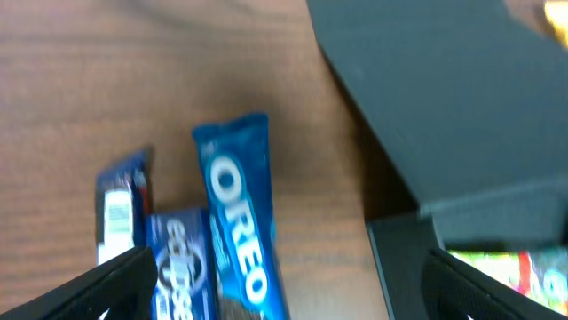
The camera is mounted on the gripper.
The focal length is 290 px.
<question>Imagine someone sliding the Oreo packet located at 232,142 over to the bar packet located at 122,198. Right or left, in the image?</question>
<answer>Left.</answer>
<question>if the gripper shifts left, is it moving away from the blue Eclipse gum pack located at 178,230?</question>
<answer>No.</answer>
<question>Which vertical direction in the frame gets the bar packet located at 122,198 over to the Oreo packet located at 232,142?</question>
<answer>Up.</answer>
